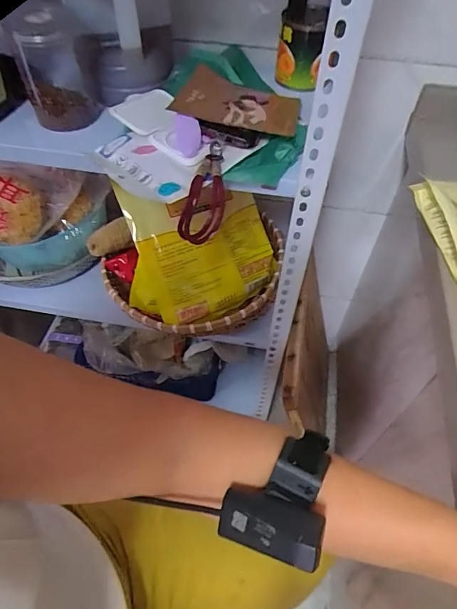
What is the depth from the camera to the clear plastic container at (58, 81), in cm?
53.1
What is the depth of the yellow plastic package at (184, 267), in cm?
74.5
